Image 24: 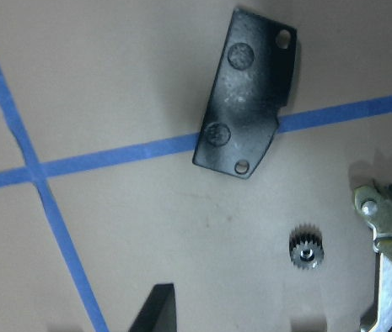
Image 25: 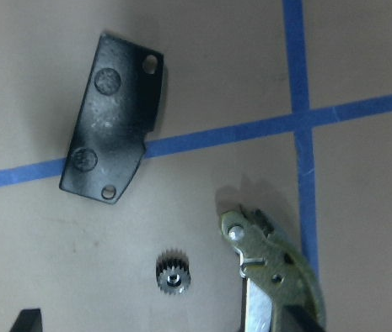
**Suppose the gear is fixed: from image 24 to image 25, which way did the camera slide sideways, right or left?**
right

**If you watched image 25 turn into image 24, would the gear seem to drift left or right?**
right

